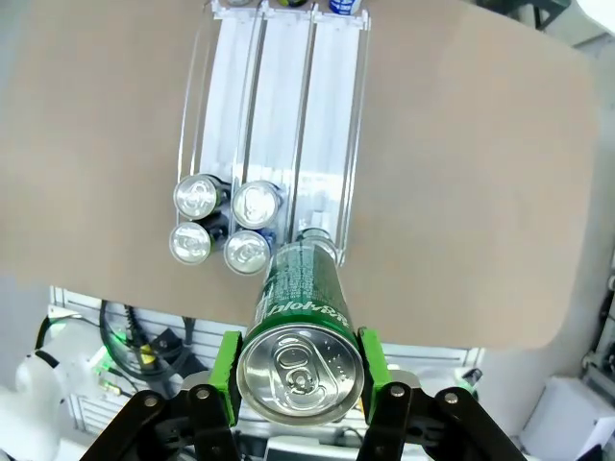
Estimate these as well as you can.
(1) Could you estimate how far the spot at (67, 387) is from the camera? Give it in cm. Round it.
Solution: around 54 cm
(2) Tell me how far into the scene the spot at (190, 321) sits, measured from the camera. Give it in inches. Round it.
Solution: around 27 in
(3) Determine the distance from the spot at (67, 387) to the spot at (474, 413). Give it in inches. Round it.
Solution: around 29 in
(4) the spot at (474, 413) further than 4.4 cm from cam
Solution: yes
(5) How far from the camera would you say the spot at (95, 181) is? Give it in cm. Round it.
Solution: around 51 cm
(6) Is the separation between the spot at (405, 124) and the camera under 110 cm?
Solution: yes
